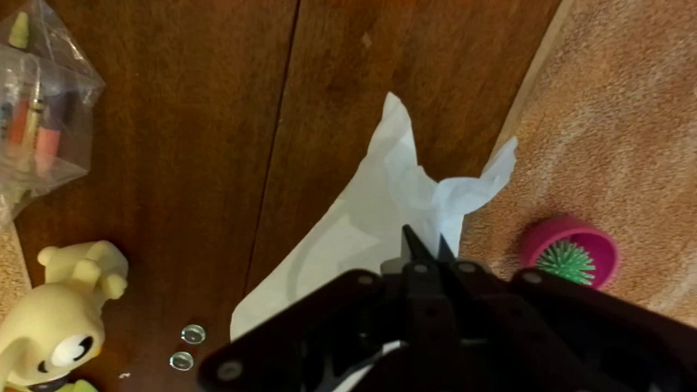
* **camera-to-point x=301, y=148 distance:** 26.5 cm
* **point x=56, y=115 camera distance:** 23.3 cm
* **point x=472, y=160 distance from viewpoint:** 27.1 cm
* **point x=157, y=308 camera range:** 33.0 cm
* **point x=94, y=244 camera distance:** 28.2 cm
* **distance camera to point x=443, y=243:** 14.8 cm
